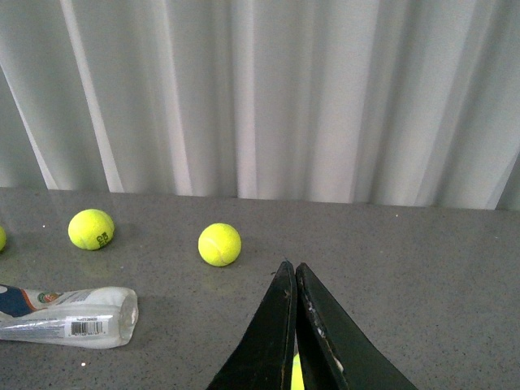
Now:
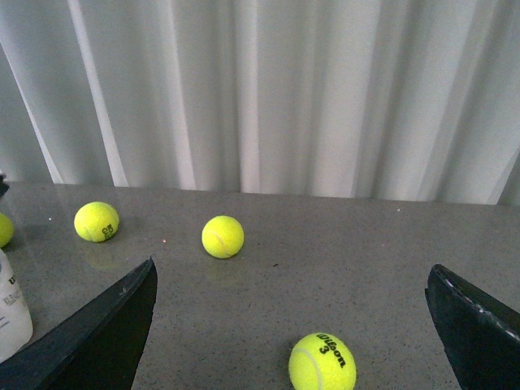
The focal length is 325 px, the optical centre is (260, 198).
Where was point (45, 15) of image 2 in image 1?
[38, 19]
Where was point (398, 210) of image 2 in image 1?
[396, 215]
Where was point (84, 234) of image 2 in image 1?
[78, 242]
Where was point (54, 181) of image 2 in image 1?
[49, 187]
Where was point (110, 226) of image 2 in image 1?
[104, 233]
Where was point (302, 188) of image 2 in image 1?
[300, 194]
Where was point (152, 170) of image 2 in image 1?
[148, 175]
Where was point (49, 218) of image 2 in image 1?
[43, 226]
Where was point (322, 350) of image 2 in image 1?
hidden
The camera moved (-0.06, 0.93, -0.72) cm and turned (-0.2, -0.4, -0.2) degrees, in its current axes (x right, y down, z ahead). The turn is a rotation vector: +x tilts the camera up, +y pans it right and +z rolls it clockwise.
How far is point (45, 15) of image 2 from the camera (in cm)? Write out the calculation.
Match in image 1: (38, 19)
Lens distortion: small
Corrected for the turn = (38, 19) rotated by (0.2, 0.4, 0.2) degrees = (42, 18)
Parallax in x = 42 − 45 = -3 px, too small to triangulate
Depth ≈ 57.4 cm
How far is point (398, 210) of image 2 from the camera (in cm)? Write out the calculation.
Match in image 1: (396, 215)
Lens distortion: small
Corrected for the turn = (396, 215) rotated by (0.2, 0.4, 0.2) degrees = (399, 214)
Parallax in y = 214 − 210 = 4 px, too small to triangulate
Depth ≈ 66.8 cm
